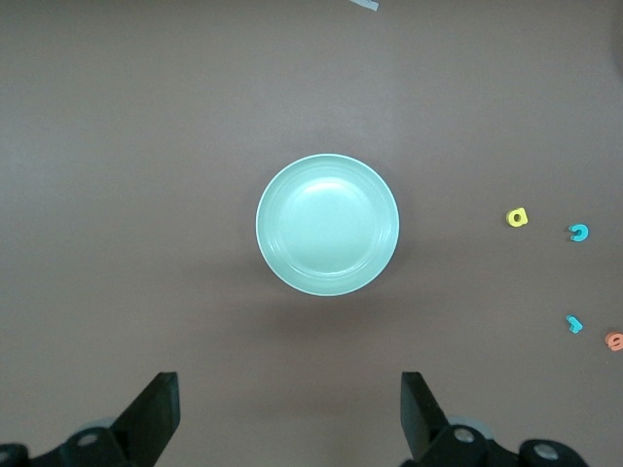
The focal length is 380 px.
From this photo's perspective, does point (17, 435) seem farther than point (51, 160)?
Yes

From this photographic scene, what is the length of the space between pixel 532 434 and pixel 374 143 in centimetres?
50.9

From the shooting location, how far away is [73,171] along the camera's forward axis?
54.2 cm

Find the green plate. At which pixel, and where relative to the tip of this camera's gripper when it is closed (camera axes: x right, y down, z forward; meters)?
(328,224), offset (0.030, -0.081, 0.372)

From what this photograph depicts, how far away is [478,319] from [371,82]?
37.5 cm

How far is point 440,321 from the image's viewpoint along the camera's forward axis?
55.9cm

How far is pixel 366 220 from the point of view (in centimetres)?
53.3

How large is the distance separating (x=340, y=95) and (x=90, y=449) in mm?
497

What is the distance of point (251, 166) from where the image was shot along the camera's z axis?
53.4 centimetres

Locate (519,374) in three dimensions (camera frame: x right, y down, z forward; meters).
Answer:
(0.311, 0.207, 0.567)

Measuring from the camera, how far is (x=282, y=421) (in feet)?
1.925

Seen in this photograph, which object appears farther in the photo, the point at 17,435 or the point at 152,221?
the point at 17,435

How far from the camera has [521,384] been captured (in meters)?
0.570

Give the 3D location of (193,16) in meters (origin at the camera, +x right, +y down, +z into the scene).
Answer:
(-0.165, -0.301, 0.508)

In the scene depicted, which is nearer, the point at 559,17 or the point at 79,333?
the point at 559,17

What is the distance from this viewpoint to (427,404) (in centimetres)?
12.2

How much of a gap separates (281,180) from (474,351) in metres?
0.382

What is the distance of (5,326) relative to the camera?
1.895ft
